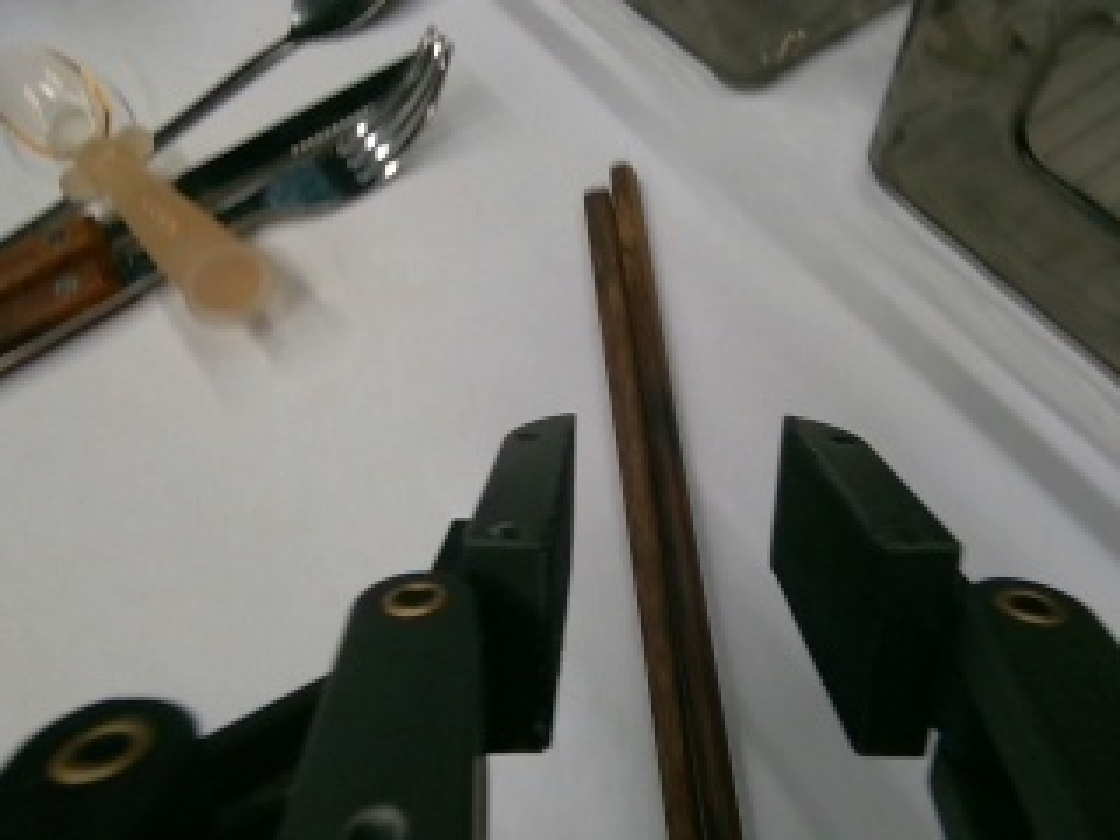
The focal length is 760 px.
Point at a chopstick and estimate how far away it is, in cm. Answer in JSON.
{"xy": [691, 743], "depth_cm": 13.5}
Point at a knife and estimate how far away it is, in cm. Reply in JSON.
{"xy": [64, 271], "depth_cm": 18.9}
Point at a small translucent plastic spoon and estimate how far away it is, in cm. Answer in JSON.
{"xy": [47, 96], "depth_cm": 22.2}
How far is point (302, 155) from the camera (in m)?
0.207
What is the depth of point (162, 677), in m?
0.150
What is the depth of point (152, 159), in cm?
21.9
